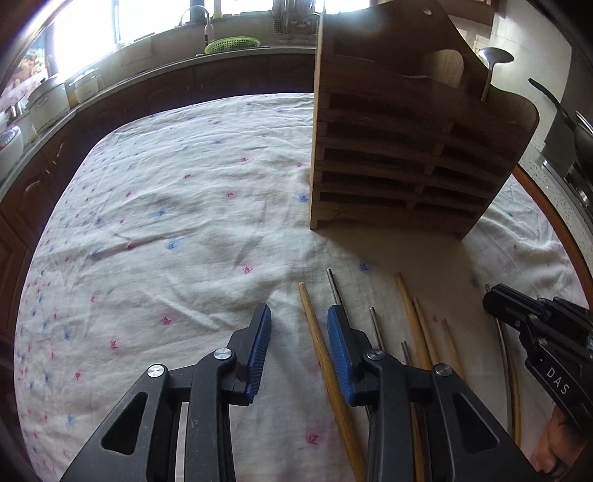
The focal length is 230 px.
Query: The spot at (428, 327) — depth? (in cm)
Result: 12.1 cm
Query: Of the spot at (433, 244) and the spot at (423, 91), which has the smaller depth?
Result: the spot at (423, 91)
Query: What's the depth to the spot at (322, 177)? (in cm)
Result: 12.5 cm
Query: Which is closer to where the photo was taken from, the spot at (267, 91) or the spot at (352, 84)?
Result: the spot at (352, 84)
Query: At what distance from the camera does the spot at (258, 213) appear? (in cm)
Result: 16.6 cm
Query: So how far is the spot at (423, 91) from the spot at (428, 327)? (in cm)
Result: 13.2 cm
